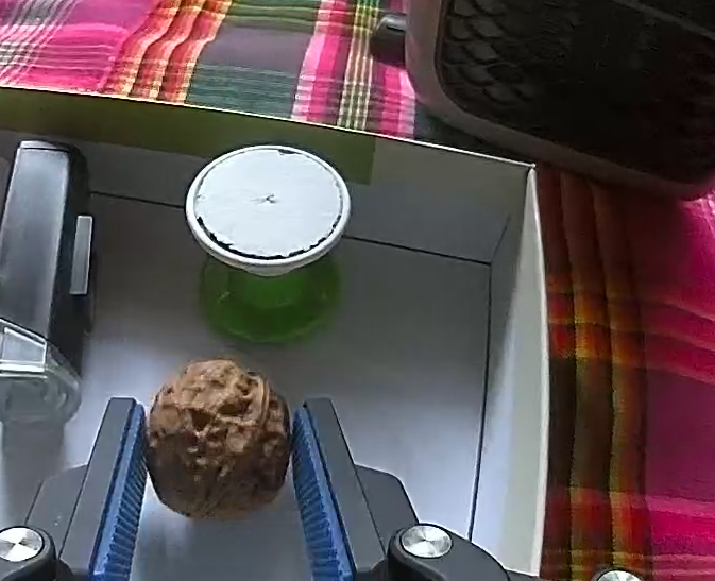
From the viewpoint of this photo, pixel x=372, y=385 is 14.7 cm away.
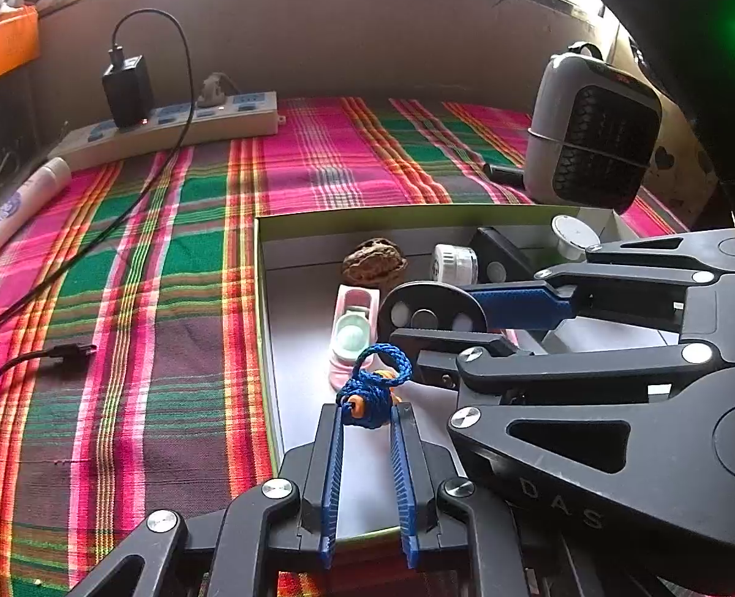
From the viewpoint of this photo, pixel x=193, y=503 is 11.4 cm away.
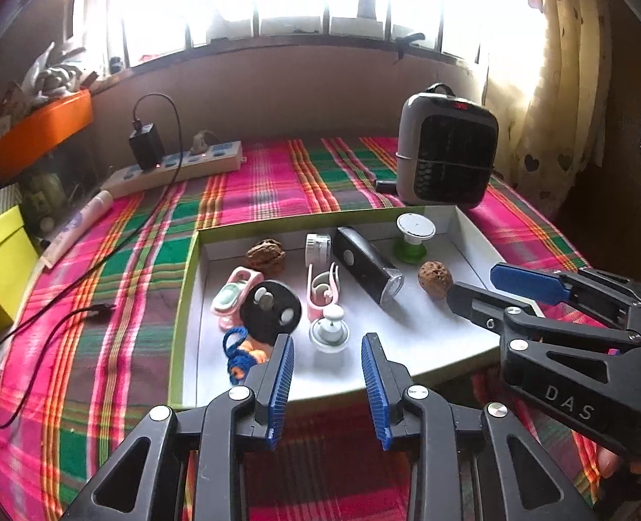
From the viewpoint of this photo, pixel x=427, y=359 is 16.0 cm away.
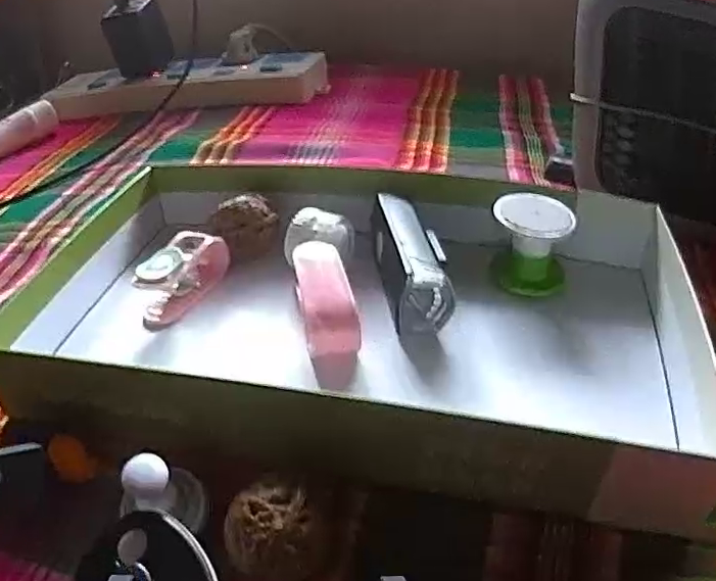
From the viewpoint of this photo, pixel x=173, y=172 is 30.0 cm away.
